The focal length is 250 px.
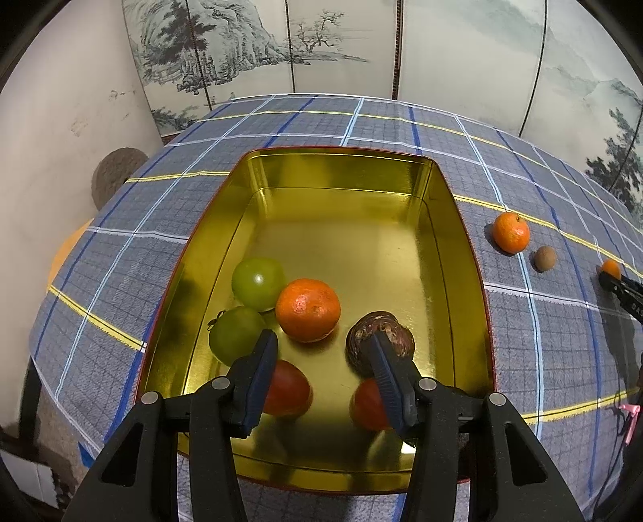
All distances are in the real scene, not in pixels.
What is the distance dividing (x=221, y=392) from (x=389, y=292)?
133 mm

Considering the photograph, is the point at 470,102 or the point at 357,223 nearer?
the point at 357,223

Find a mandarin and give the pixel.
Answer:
(308,309)

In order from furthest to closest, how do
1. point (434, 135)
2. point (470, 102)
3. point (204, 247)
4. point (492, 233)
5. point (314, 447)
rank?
point (470, 102)
point (434, 135)
point (492, 233)
point (204, 247)
point (314, 447)

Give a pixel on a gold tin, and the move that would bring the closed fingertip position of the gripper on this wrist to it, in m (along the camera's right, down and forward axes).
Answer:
(442,209), offset (0.096, -0.085, 0.045)

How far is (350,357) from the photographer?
5.43 inches

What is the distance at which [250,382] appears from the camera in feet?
0.25

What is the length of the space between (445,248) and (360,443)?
5.83 inches

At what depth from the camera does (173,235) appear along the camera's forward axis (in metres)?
0.22

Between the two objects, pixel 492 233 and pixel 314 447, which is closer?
pixel 314 447

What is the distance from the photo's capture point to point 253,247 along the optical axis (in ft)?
0.65

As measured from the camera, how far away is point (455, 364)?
13.5 centimetres

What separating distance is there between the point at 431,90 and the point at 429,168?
0.71 metres

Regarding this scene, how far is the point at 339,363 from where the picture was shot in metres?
0.14

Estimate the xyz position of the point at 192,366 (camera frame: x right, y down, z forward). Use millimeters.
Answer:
(-88, 64, 142)

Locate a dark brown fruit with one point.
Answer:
(380, 333)

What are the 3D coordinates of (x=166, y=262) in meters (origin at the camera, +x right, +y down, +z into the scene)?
(-0.143, -0.009, 0.196)

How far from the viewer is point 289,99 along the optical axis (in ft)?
1.44

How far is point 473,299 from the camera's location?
0.12 metres

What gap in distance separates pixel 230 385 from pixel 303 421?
73mm
